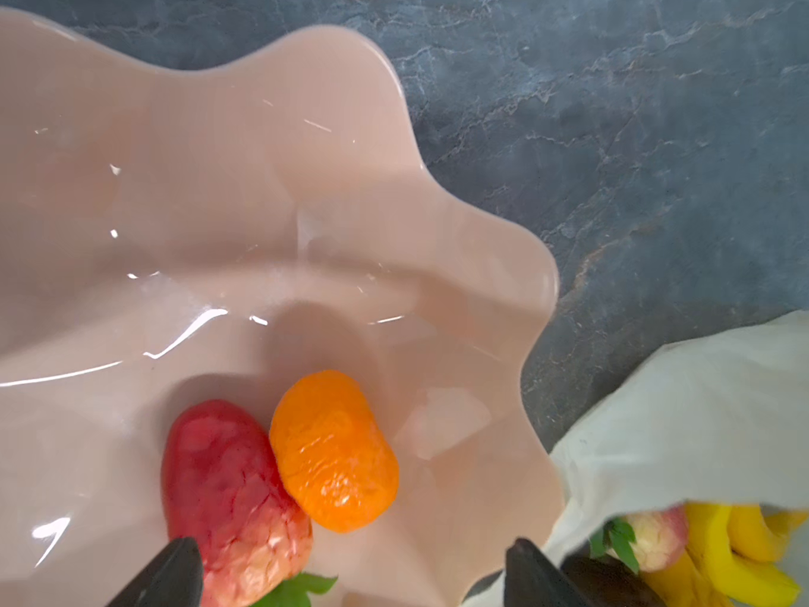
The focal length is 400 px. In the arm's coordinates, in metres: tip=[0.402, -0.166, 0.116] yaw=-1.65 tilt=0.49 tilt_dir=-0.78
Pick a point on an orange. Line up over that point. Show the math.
Orange: at (332, 452)
Spot straight below the gripper: (298, 478)
Offset right in the image ≈ 0.011 m
Offset up in the image ≈ 0.008 m
Image right, in the arm's axes = (cos(yaw), sin(yaw)) = (cos(-1.65), sin(-1.65)) = (-0.079, -0.997)
Image up, in the arm's axes = (-sin(yaw), cos(yaw)) = (0.997, -0.079)
Move = offset right × image right + offset up × image up = 0.011 × (-0.079, -0.997) + 0.008 × (0.997, -0.079) = (0.007, -0.012) m
New position = tip + move = (0.402, -0.166) + (0.007, -0.012) = (0.409, -0.178) m
Distance to move = √(0.007² + (-0.012)²) = 0.014 m
Lined up already (within 0.02 m)? 0.014 < 0.02, so yes
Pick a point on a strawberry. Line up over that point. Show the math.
Strawberry: at (232, 498)
Spot straight below the gripper: (298, 478)
Offset right in the image ≈ -0.022 m
Offset up in the image ≈ -0.009 m
Image right, in the arm's axes = (cos(yaw), sin(yaw)) = (cos(-1.65), sin(-1.65)) = (-0.079, -0.997)
Image up, in the arm's axes = (-sin(yaw), cos(yaw)) = (0.997, -0.079)
Move = offset right × image right + offset up × image up = -0.022 × (-0.079, -0.997) + (-0.009) × (0.997, -0.079) = (-0.007, 0.023) m
New position = tip + move = (0.402, -0.166) + (-0.007, 0.023) = (0.395, -0.143) m
Distance to move = √((-0.007)² + 0.023²) = 0.024 m
Lined up already (within 0.02 m)? 0.024 ≥ 0.02, so no
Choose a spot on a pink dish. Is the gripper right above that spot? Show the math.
Pink dish: at (48, 239)
Spot straight below the gripper: (298, 478)
Offset right in the image ≈ -0.075 m
Offset up in the image ≈ 0.076 m
Image right, in the arm's axes = (cos(yaw), sin(yaw)) = (cos(-1.65), sin(-1.65)) = (-0.079, -0.997)
Image up, in the arm's axes = (-sin(yaw), cos(yaw)) = (0.997, -0.079)
Move = offset right × image right + offset up × image up = -0.075 × (-0.079, -0.997) + 0.076 × (0.997, -0.079) = (0.082, 0.069) m
New position = tip + move = (0.402, -0.166) + (0.082, 0.069) = (0.484, -0.097) m
Distance to move = √(0.082² + 0.069²) = 0.107 m
Lined up (within 0.02 m)? 0.107 ≥ 0.02, so no
